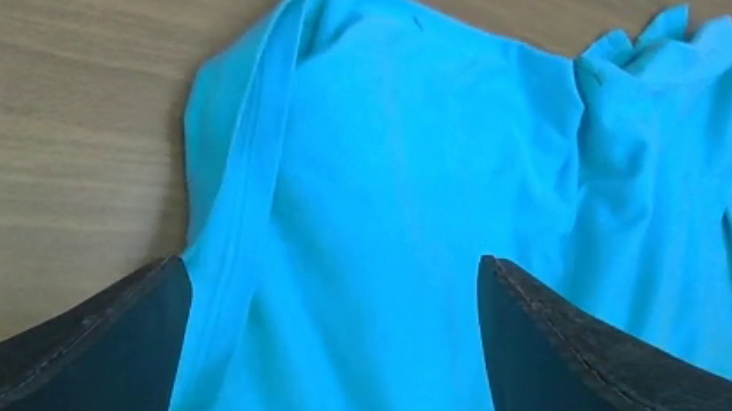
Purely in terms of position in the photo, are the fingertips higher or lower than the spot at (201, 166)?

lower

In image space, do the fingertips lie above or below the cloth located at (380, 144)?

below

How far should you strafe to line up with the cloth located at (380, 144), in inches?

right 0.6 inches

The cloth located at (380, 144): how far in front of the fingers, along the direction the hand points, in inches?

5.6 inches

